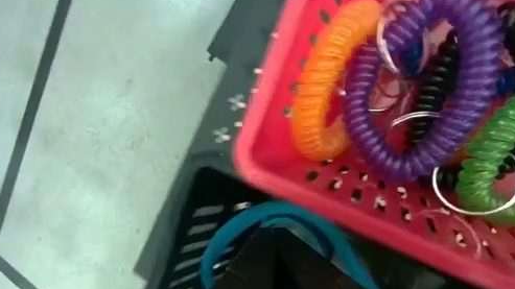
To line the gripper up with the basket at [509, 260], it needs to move 2.6 inches to the right.
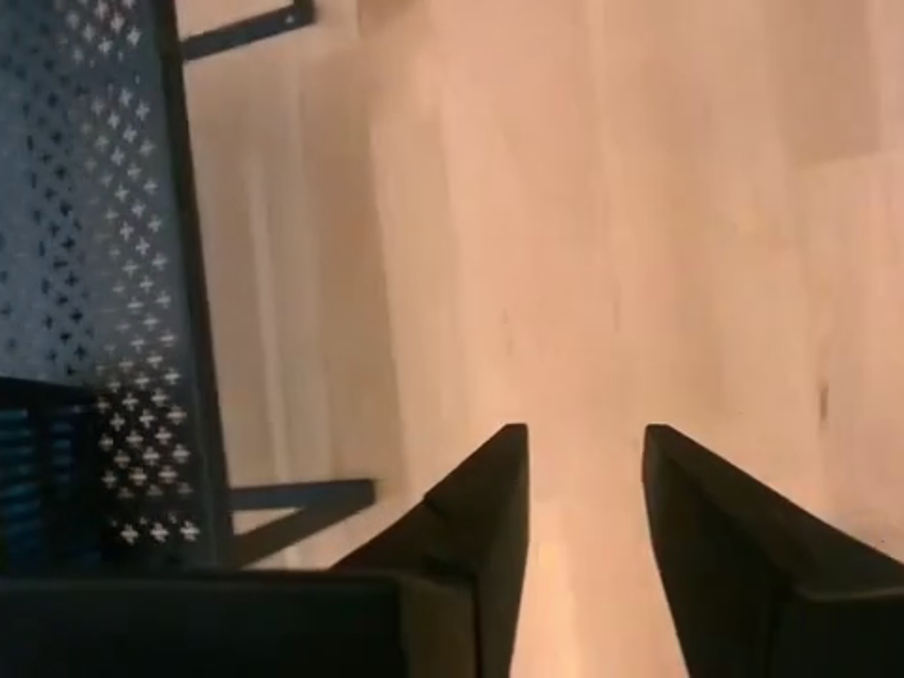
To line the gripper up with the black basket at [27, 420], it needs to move 8.8 inches to the left.
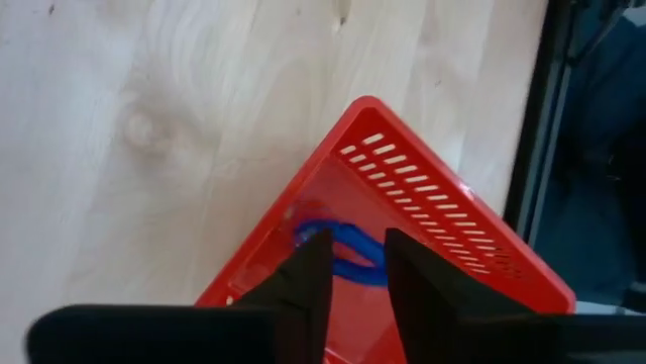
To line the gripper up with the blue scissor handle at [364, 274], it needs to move 0.5 inches to the right.
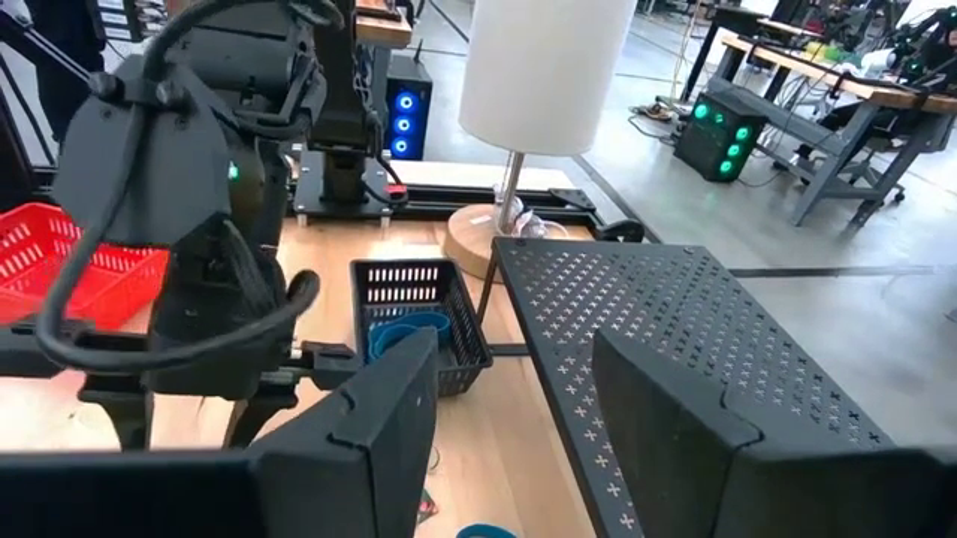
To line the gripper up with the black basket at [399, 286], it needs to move 3.7 inches to the left.
